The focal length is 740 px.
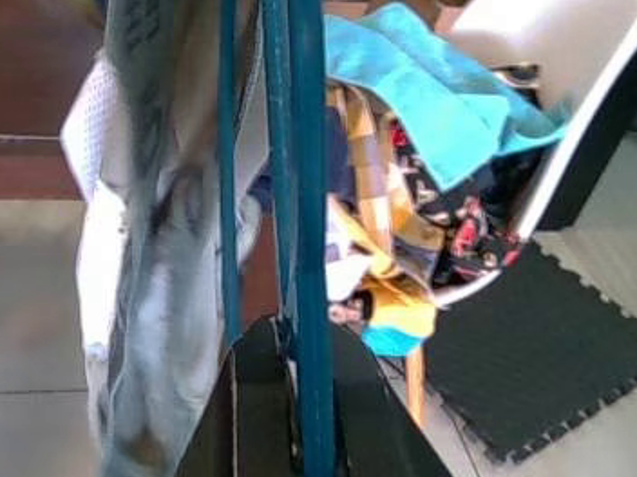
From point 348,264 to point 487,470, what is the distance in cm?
50.0

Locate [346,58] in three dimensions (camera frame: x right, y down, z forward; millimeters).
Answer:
(28, -195, 791)

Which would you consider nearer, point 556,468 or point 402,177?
point 402,177

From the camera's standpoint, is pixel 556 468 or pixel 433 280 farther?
pixel 556 468

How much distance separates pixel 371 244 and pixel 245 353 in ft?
2.390

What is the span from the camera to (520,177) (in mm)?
836

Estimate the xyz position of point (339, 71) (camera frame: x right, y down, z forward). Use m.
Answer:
(0.020, -0.180, 0.787)

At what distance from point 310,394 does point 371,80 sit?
0.723 m

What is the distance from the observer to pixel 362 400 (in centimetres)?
8.1

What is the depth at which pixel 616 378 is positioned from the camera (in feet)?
4.234

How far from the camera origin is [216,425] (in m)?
0.077

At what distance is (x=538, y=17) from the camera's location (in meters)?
0.884

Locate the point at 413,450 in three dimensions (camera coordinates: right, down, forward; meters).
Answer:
(0.010, 0.022, 0.078)

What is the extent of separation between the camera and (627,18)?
78.5 cm

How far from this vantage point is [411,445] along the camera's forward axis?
0.256 ft

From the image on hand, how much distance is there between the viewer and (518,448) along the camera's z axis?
1140 mm

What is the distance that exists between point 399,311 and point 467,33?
373mm

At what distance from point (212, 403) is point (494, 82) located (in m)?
0.804

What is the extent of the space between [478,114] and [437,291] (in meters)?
0.197

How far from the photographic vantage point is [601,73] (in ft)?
2.565
